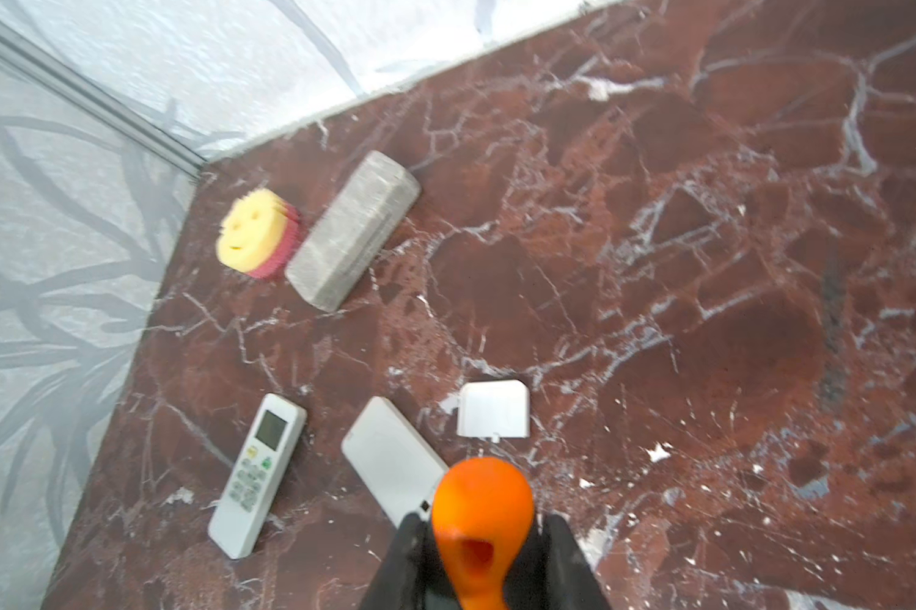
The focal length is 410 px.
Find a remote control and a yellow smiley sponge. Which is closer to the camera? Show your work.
Remote control: pixel (246, 499), depth: about 38.3 cm
Yellow smiley sponge: pixel (258, 226), depth: about 49.2 cm
Compare the depths: 38.3 < 49.2
Closer to the camera: remote control
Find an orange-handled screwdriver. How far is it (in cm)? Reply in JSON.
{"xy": [483, 547], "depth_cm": 7.7}
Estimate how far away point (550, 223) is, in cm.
35.4
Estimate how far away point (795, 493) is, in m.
0.22
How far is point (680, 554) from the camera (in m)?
0.24
